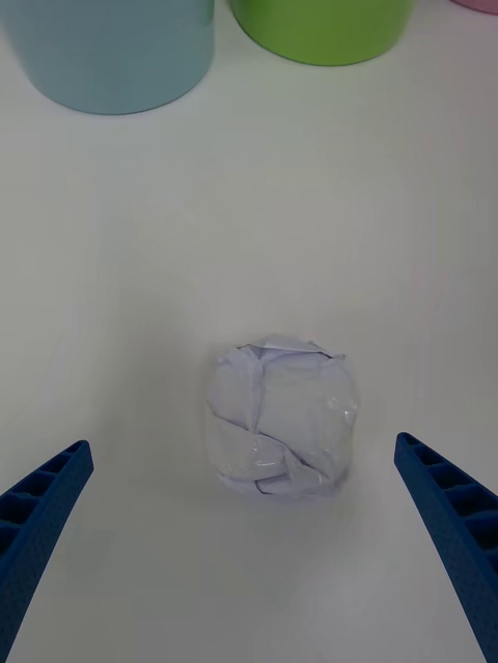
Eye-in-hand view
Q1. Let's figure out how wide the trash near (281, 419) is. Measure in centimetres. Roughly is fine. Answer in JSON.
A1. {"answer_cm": 7}

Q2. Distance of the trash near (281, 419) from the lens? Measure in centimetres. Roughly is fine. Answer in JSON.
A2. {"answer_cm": 17}

